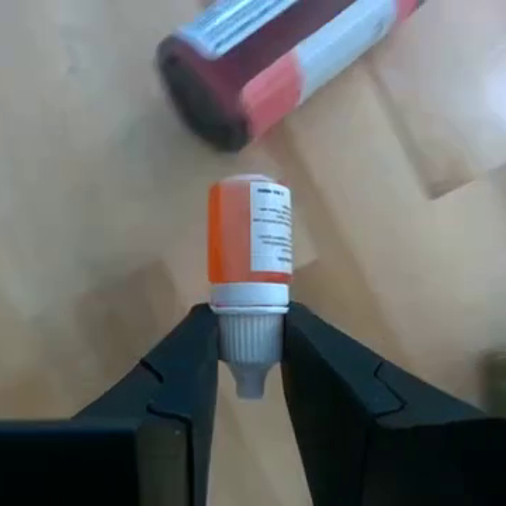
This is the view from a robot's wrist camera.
Query: The small orange bottle at pixel [249, 205]: how wide?
Result: roughly 1.7 centimeters
Query: Give me a length estimate for the small orange bottle at pixel [249, 205].
Result: roughly 4.8 centimeters
